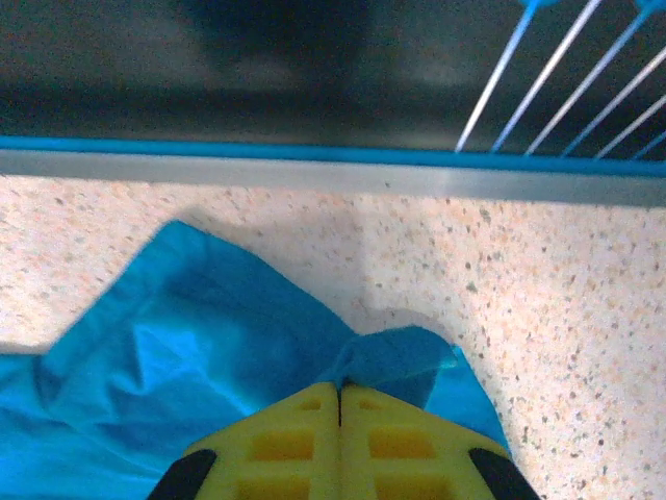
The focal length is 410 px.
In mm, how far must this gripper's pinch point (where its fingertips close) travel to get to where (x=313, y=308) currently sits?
83

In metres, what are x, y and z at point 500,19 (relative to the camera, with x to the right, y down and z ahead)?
(0.055, -0.079, 0.135)

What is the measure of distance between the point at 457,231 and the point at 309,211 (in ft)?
0.23

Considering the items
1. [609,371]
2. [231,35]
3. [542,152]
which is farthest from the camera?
[542,152]

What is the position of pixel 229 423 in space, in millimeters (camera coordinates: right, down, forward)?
(-42, 68, 163)

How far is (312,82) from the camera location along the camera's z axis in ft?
0.56

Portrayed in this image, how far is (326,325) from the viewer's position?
0.17m

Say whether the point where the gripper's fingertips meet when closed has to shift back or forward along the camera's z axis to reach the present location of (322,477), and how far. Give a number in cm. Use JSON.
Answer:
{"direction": "back", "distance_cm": 3.7}

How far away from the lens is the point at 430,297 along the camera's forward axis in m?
0.18

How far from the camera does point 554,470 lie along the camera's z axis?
162mm

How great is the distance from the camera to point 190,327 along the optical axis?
0.16m

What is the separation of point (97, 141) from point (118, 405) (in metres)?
0.14

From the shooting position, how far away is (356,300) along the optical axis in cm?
18.0

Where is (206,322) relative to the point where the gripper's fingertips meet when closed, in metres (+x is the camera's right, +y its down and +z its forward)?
(-0.053, -0.007, 0.071)

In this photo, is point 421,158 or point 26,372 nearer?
point 26,372

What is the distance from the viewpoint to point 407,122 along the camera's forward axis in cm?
19.2

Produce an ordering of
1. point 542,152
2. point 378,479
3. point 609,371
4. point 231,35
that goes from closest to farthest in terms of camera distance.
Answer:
point 378,479
point 231,35
point 609,371
point 542,152

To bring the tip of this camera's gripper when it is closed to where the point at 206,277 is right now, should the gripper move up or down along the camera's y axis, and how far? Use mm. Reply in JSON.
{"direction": "up", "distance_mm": 24}

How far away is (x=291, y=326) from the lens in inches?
6.70

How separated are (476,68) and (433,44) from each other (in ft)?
0.07

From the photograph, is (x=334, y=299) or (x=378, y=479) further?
(x=334, y=299)

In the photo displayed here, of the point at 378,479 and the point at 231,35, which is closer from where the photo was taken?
the point at 378,479

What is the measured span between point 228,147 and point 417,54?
0.11 meters

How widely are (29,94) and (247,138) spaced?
0.10 m

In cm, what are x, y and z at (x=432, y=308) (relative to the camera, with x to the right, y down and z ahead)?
(4.3, 2.4, 17.9)

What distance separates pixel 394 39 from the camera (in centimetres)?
14.5
